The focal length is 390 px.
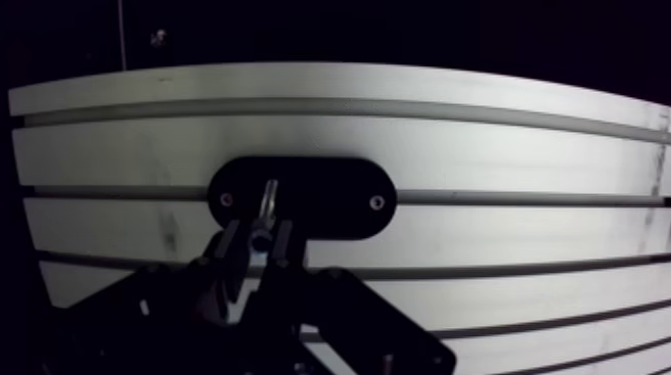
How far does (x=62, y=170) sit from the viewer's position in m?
0.21

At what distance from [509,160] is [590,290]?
13.6cm

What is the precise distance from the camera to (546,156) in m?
0.22

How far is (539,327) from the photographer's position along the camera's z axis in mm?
258

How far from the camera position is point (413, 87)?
0.20 metres

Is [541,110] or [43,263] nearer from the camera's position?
[541,110]

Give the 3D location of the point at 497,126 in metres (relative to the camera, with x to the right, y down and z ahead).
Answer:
(0.094, -0.036, 0.212)

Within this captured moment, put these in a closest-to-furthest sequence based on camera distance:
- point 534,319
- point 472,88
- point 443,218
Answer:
point 472,88, point 443,218, point 534,319

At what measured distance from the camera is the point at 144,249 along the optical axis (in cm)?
22.8

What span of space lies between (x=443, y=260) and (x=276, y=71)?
0.489ft

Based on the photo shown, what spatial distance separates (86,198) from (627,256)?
0.40 meters

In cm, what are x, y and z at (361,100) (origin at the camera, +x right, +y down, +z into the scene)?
(1.4, -4.7, 21.0)

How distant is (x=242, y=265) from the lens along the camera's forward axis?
161 mm

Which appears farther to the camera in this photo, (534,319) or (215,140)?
(534,319)

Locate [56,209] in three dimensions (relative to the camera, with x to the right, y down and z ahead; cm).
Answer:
(-19.1, 1.4, 21.9)

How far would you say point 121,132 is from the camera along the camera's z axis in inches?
8.16

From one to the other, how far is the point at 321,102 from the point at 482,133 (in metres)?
0.09

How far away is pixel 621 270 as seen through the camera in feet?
0.80

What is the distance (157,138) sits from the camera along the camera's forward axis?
209 millimetres

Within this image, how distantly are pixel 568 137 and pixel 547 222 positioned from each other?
0.187 ft

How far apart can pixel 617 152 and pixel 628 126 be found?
0.93 inches

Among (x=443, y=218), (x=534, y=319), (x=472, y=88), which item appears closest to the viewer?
(x=472, y=88)

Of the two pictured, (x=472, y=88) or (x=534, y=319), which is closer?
(x=472, y=88)
